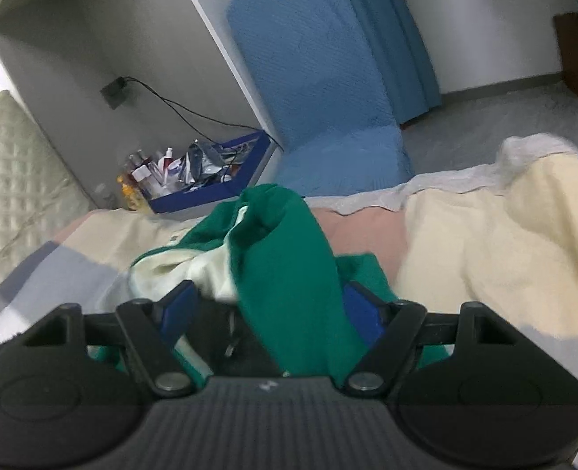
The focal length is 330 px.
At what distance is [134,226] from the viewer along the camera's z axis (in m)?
0.559

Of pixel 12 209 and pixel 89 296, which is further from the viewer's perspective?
pixel 12 209

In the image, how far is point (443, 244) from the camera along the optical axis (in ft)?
0.950

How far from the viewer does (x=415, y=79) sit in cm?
147.2

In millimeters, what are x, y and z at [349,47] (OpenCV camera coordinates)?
(177, -518, 801)

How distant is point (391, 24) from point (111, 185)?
1.434 meters

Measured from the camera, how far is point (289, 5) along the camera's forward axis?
759mm

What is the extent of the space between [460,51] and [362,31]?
3.613 ft

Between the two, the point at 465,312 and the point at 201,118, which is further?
the point at 201,118

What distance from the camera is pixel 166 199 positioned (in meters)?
0.917

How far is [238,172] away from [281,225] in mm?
587

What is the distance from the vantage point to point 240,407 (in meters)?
0.050

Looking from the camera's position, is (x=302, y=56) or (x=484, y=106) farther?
(x=484, y=106)

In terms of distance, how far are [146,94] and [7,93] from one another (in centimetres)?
52.1

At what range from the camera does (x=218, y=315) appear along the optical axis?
338mm

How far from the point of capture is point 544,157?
0.763 ft

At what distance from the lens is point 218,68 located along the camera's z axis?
0.912m

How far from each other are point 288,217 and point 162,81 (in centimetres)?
92.4

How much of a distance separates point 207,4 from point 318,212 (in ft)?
2.690

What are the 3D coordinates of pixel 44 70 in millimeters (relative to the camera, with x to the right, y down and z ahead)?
(-760, -497, 711)

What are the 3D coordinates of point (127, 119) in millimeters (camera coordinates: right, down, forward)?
(-583, -409, 1031)

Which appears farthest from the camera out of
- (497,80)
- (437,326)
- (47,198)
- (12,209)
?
(497,80)

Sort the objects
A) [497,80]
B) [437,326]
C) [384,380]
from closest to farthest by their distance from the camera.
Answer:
[384,380], [437,326], [497,80]
